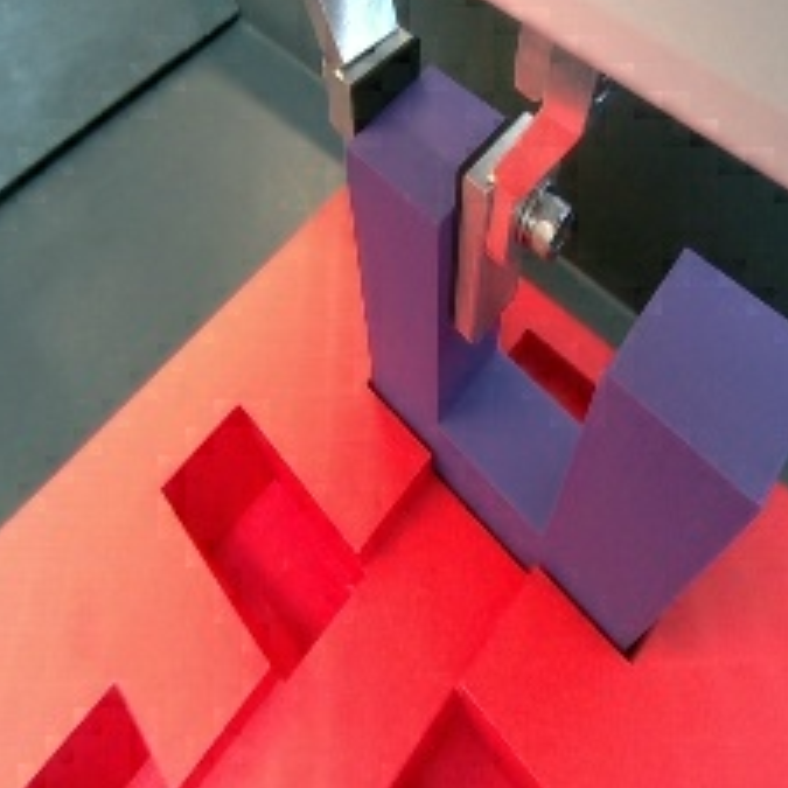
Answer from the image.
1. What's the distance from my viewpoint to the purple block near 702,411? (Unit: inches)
Roughly 3.8 inches.
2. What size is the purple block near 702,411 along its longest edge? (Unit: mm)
77 millimetres end to end.
